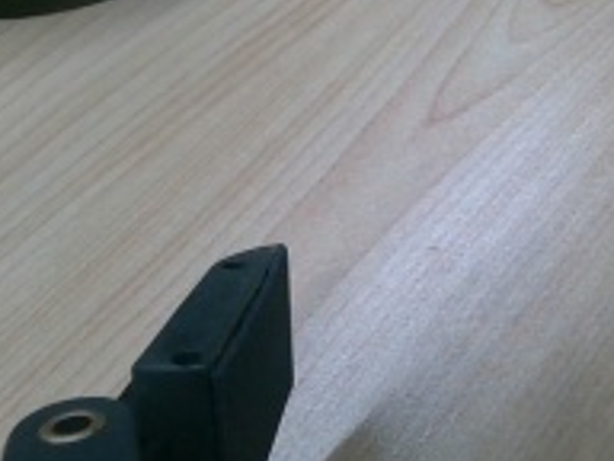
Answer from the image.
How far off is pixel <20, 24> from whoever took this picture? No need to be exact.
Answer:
Somewhere near 21 centimetres.
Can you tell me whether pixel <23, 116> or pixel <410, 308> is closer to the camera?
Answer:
It looks like pixel <410, 308> is nearer.
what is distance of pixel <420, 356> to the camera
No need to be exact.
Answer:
12 centimetres, roughly.
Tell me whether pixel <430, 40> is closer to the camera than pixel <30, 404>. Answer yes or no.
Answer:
No.
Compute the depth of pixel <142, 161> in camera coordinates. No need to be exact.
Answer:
Approximately 17 centimetres.
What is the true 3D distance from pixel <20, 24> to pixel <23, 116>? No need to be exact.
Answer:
I get 4 centimetres.
